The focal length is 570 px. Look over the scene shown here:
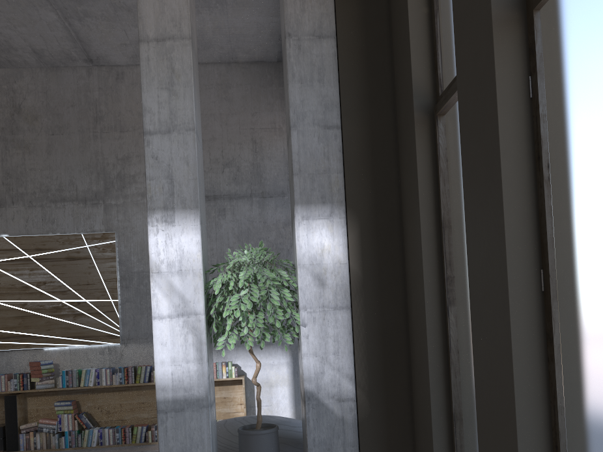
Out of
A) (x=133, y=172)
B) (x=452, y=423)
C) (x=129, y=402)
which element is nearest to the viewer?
(x=452, y=423)

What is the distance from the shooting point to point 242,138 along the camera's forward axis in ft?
26.7

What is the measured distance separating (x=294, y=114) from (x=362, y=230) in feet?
3.48

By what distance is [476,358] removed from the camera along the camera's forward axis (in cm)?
304

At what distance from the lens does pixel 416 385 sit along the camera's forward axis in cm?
425

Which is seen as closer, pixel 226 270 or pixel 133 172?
pixel 226 270

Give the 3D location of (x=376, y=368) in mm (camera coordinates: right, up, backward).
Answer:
(595, -1120, -4399)

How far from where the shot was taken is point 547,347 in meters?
2.62

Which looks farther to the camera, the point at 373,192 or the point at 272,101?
the point at 272,101

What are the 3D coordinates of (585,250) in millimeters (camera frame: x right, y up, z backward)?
(1183, -104, -2389)

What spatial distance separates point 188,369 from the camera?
4.31 m

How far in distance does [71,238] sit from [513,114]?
254 inches

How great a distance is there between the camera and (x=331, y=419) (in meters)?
4.32

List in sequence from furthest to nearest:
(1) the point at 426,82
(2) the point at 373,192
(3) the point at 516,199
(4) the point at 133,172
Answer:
(4) the point at 133,172 → (2) the point at 373,192 → (1) the point at 426,82 → (3) the point at 516,199

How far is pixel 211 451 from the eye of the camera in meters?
4.22

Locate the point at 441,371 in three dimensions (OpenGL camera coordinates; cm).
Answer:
(99, -102, -393)

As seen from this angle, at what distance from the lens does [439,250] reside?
13.4 ft

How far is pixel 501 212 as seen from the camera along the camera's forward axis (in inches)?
108

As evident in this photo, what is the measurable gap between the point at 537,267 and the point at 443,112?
1726mm

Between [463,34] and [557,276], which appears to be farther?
[463,34]

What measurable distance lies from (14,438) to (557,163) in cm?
718

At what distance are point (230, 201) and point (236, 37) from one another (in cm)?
206

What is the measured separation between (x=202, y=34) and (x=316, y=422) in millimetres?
5199
